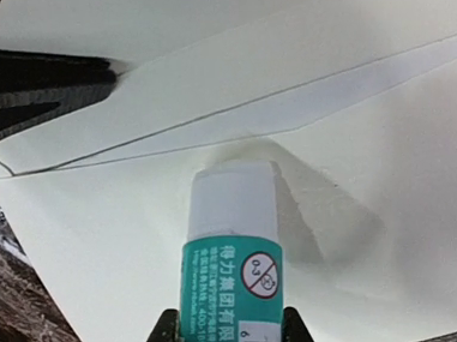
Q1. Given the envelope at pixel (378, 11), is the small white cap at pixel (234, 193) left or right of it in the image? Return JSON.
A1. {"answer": "left"}

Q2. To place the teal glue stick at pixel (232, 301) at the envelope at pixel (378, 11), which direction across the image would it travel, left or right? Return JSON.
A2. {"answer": "right"}

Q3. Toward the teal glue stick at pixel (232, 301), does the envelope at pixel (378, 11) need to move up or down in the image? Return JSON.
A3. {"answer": "down"}

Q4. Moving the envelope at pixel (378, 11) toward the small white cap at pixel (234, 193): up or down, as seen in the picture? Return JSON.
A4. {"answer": "down"}

